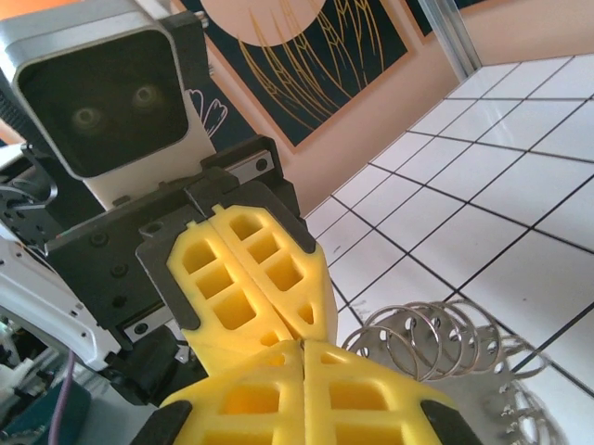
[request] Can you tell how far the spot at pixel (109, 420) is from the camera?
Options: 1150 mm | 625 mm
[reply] 625 mm
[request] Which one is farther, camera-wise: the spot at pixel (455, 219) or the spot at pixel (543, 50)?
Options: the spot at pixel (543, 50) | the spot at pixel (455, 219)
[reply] the spot at pixel (543, 50)
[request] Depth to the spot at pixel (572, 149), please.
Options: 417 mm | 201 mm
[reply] 417 mm
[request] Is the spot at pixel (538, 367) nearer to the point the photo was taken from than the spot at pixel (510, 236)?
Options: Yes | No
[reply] Yes
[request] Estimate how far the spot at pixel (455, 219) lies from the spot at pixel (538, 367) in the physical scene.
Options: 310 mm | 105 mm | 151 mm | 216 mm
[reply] 216 mm
